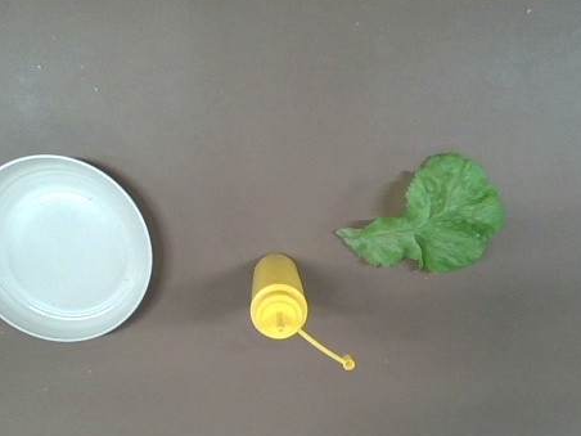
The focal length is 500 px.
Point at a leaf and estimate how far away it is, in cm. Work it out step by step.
Pixel: (453, 215)
Opposite edges: (380, 266), (489, 181)
Size in the image = √((489 - 380)² + (266 - 181)²) = 138 px
True size ≈ 14.2 cm
Depth = focal length · true size / size in the image = 500 · 14.2 / 138 = 51.4 cm
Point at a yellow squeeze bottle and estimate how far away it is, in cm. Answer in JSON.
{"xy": [279, 310], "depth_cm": 39.9}
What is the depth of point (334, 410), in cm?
59.2
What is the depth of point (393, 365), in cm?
57.6
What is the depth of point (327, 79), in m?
0.49
